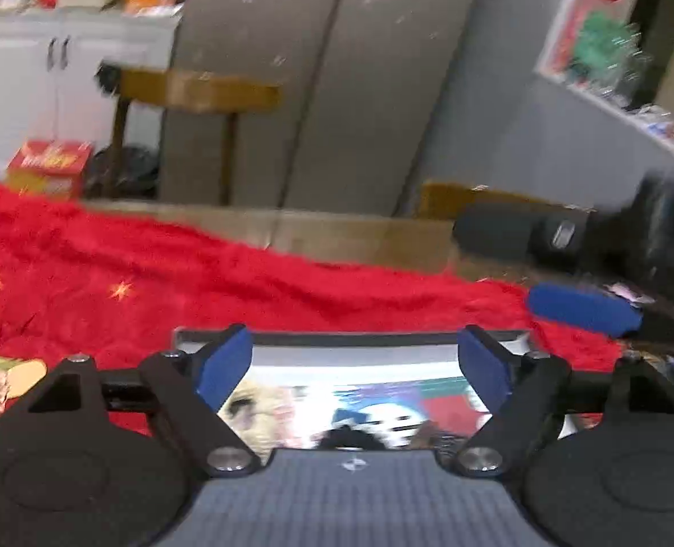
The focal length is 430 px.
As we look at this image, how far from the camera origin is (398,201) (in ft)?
5.83

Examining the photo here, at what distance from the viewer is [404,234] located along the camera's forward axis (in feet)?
1.93

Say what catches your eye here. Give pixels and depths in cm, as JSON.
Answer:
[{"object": "box", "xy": [357, 338], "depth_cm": 34.4}]

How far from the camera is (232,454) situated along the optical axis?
6.4 cm

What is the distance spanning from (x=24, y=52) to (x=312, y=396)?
1.70 meters

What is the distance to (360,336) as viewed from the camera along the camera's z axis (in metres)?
0.34

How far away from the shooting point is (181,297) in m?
0.37

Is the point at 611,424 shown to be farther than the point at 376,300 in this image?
No

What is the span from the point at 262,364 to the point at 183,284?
0.381 feet

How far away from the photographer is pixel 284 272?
420 mm

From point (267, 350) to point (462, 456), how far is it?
0.886 ft

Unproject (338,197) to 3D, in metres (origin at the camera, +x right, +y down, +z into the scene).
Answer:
(0.005, -0.289, 1.599)

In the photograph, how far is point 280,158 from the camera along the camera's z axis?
141.8 centimetres

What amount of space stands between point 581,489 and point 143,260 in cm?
39.4

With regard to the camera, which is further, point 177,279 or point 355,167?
point 355,167

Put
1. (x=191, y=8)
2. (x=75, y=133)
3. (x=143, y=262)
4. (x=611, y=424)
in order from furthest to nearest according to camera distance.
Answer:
1. (x=75, y=133)
2. (x=191, y=8)
3. (x=143, y=262)
4. (x=611, y=424)

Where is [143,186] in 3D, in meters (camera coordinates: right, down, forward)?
(-0.716, -0.306, 1.426)

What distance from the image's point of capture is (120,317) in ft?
1.07
